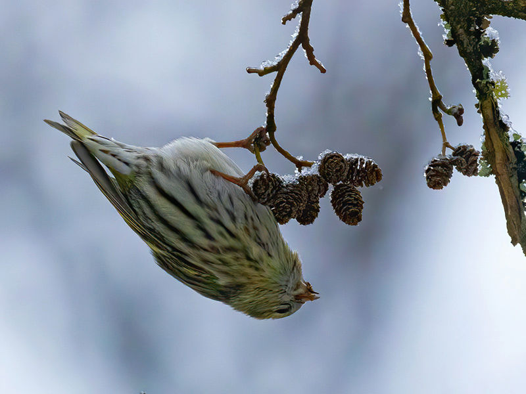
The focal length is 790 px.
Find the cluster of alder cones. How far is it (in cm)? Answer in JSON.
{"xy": [316, 187], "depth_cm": 28.5}
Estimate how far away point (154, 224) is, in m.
0.316
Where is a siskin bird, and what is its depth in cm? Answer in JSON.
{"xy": [196, 220], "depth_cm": 31.3}
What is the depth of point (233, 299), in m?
0.331
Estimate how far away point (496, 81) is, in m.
0.263
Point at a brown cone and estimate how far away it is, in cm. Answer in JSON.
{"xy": [347, 203], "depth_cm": 28.0}
